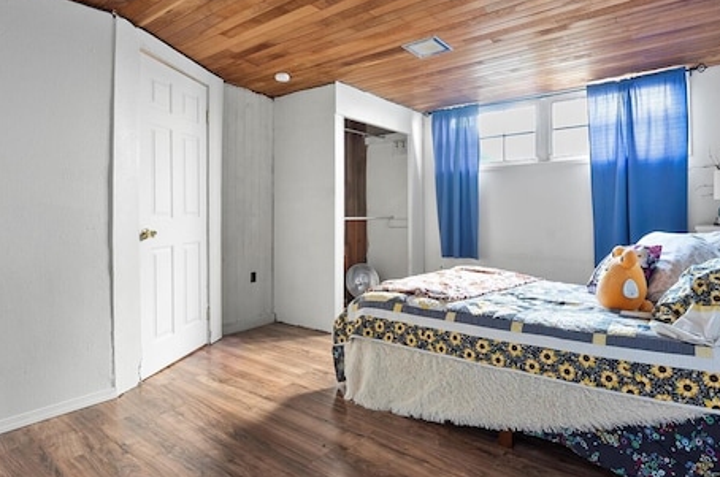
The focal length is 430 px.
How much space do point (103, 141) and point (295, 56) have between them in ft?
4.75

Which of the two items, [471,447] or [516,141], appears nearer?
[471,447]

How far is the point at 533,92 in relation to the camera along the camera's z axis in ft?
13.1

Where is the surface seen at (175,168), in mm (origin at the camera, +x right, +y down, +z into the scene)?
(-1351, -526, 3284)

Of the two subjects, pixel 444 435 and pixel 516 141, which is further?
pixel 516 141

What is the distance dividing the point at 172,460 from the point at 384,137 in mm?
3608

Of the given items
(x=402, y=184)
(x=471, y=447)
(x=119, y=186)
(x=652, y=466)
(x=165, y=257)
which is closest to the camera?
(x=652, y=466)

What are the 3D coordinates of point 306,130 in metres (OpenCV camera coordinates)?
(-0.49, -1.04, 4.15)

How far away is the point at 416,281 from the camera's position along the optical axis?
2793 millimetres

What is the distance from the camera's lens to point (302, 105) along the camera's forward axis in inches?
164

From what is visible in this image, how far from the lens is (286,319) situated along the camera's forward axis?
4.44m

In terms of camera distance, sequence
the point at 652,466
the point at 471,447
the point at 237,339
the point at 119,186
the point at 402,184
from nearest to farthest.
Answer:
the point at 652,466 < the point at 471,447 < the point at 119,186 < the point at 237,339 < the point at 402,184

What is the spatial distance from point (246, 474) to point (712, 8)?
11.2ft

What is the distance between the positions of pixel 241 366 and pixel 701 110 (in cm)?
411

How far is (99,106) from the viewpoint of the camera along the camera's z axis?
2.62 m

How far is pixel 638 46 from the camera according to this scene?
113 inches

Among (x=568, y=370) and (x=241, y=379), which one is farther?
(x=241, y=379)

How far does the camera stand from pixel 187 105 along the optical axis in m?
3.39

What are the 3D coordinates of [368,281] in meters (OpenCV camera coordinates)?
(0.10, 0.40, 4.22)

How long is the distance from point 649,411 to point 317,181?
3122 millimetres

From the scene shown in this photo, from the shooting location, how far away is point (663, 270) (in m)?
2.22

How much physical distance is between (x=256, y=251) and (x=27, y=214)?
2133 millimetres

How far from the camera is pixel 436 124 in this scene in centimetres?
477
